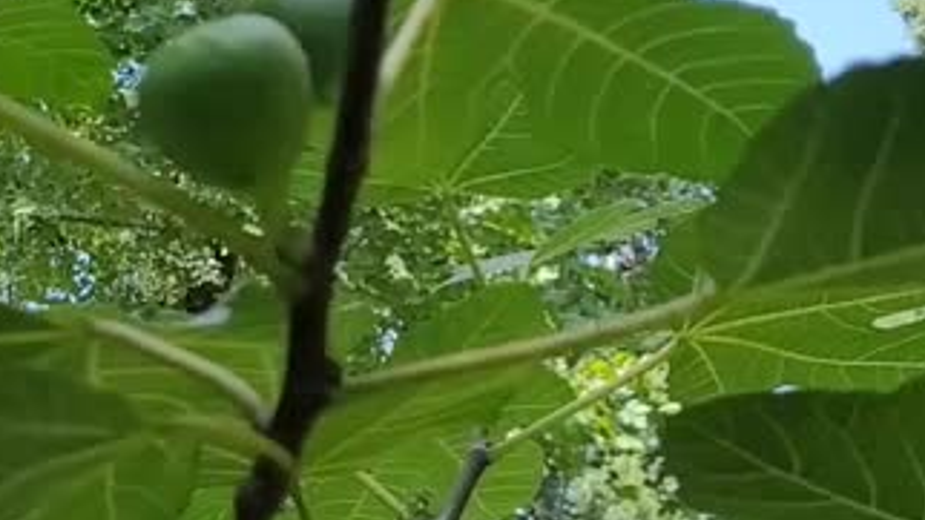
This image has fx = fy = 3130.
depth reading for the thin stem at pixel (110, 168) - 681 millimeters
depth to the spot at pixel (236, 107) - 679 millimeters
depth reading for the green fig at pixel (231, 104) - 678 millimeters
the spot at pixel (446, 50) range from camera - 827 millimeters
nearest to cam (the spot at pixel (596, 73)|the spot at pixel (259, 99)) - the spot at pixel (259, 99)
point-to-point distance the green fig at pixel (231, 104)–the thin stem at pixel (110, 168) - 30 millimeters
direct distance the spot at pixel (236, 107)–the spot at pixel (596, 73) - 211 millimeters
